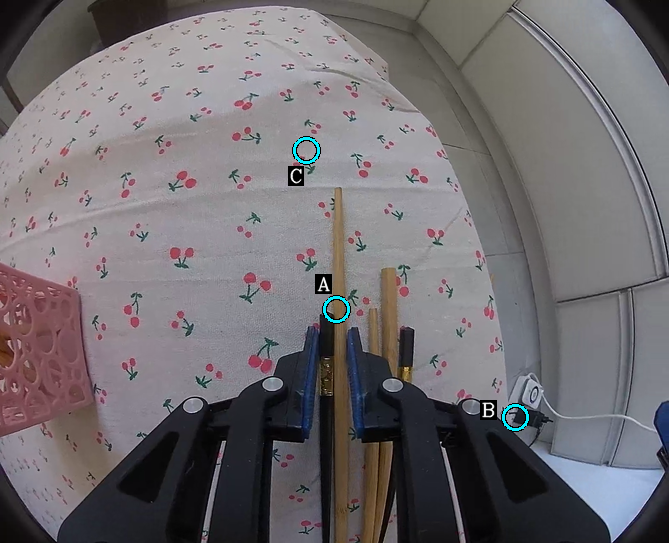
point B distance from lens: 42.3 centimeters
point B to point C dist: 66.6 centimeters
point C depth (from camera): 14.7 centimeters
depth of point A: 13.1 centimeters
